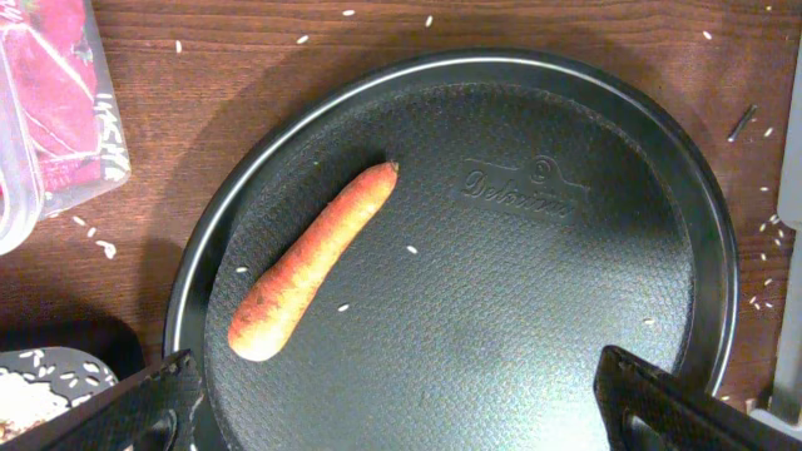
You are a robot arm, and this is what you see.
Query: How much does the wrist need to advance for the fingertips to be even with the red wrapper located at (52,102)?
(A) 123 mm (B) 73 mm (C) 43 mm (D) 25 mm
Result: (A) 123 mm
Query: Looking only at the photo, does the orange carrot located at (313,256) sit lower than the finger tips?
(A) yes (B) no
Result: (B) no
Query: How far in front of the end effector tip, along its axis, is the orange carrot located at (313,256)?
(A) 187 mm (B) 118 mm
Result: (B) 118 mm
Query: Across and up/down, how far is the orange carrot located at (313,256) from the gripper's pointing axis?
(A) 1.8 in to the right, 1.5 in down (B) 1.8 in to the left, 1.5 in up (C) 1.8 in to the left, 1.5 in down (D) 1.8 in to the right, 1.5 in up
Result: (C) 1.8 in to the left, 1.5 in down
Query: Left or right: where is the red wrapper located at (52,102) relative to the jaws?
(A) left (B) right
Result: (A) left
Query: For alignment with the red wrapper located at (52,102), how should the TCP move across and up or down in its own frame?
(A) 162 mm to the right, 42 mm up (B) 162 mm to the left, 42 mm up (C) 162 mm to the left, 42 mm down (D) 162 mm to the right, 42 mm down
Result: (B) 162 mm to the left, 42 mm up
